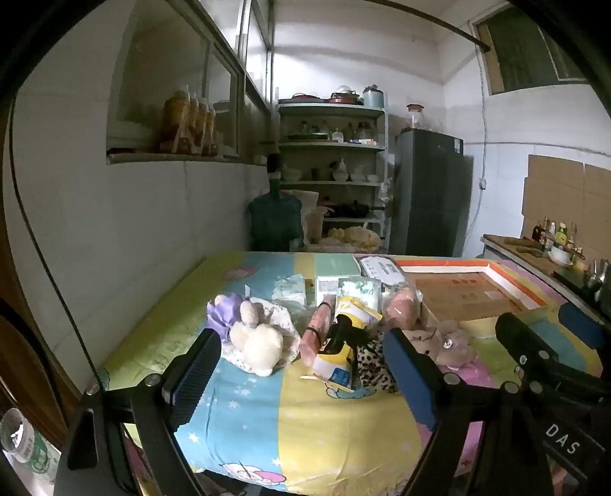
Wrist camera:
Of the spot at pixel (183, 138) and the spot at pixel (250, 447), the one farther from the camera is the spot at pixel (183, 138).
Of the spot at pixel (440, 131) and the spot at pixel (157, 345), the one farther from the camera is the spot at pixel (440, 131).
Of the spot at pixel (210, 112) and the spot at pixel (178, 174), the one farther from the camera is the spot at pixel (210, 112).
